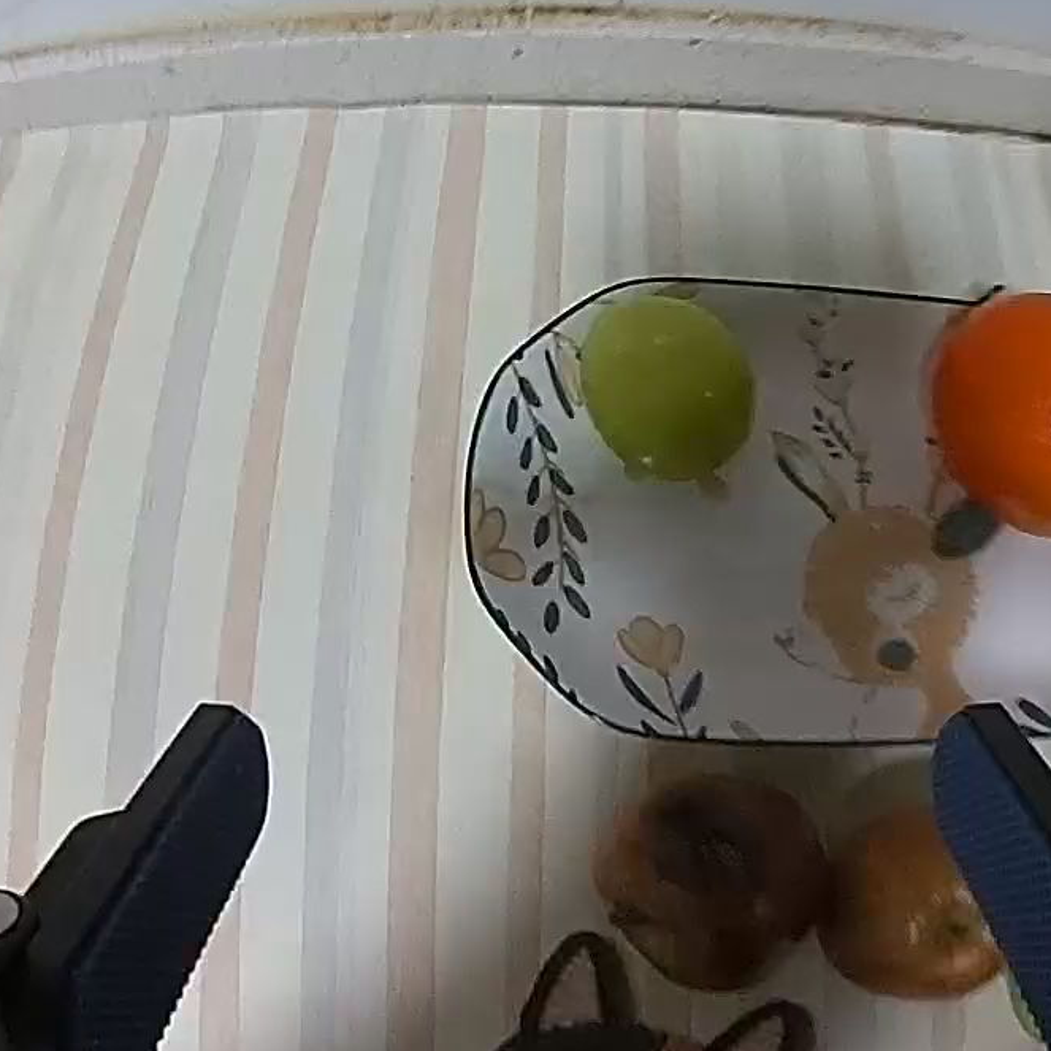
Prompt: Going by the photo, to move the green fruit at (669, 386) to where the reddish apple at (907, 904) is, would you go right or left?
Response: right

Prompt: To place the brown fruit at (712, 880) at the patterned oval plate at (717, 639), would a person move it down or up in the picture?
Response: up

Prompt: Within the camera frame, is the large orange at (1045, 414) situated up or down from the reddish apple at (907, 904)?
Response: up

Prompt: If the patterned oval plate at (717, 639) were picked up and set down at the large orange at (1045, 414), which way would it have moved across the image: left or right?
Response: right

